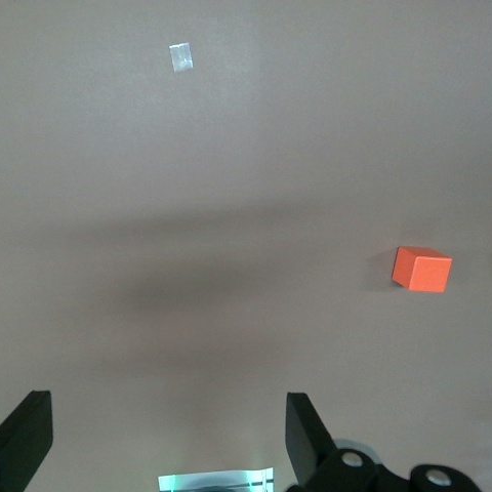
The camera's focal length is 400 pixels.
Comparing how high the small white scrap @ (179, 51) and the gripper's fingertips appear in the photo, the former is higher.
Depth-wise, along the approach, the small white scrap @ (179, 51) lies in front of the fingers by 34.3 cm.
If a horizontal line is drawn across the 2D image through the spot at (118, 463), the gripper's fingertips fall above it.
